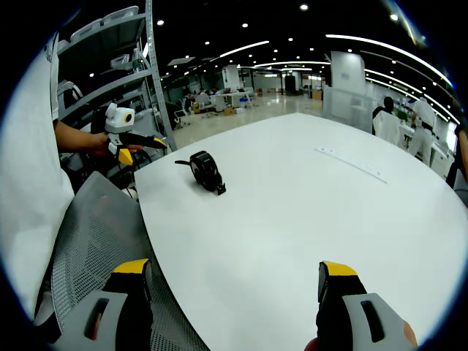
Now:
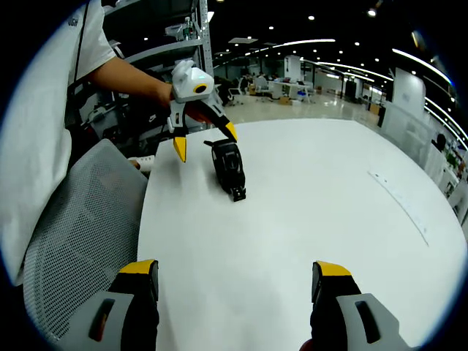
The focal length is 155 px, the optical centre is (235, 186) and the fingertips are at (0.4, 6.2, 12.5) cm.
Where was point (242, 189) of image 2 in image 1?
[221, 184]
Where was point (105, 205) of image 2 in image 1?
[113, 229]
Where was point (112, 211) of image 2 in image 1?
[120, 234]
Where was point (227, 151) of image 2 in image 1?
[204, 159]
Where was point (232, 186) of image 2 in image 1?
[213, 184]
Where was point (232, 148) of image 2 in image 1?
[207, 156]
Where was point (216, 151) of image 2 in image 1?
[196, 161]
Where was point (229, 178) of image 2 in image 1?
[209, 179]
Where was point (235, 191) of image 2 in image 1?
[217, 187]
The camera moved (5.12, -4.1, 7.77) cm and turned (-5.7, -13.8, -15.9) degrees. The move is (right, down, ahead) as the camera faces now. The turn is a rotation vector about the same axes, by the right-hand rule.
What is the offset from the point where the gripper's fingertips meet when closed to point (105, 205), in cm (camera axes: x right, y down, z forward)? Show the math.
In image 1: (113, 229)
Lens distortion: too large to triangulate
Depth by eye ≈ 21.6 cm
Right of the camera ≈ -24.7 cm
Down from the camera ≈ 3.6 cm
From the fingertips = (right, down, depth) − fingertips = (-24.7, 3.6, 21.6) − (0.4, 6.2, 12.5) = (-25.1, -2.6, 9.1) cm
Between the fingers? no
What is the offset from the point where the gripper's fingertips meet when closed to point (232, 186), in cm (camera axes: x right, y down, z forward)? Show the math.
In image 1: (213, 184)
Lens distortion: small
With the camera's turn undone = (213, 184) rotated by (5.7, 13.8, 15.9) degrees = (254, 168)
Disparity in x = 254 − 232 = 22 px
Pixels from centre = 254 − 235 = 19 px
Depth = (focal length × move right − pixels from centre × move ahead) / disparity = (155 × 5.12 − 19 × 7.77) / 22 = (793.6 − 147.63) / 22 = 645.97 / 22 = 29.4 cm
Right of the camera ≈ -0.7 cm
Down from the camera ≈ 0.1 cm
From the fingertips = (right, down, depth) − fingertips = (-0.7, 0.1, 29.4) − (0.4, 6.2, 12.5) = (-1.1, -6.1, 16.9) cm
Between the fingers? no
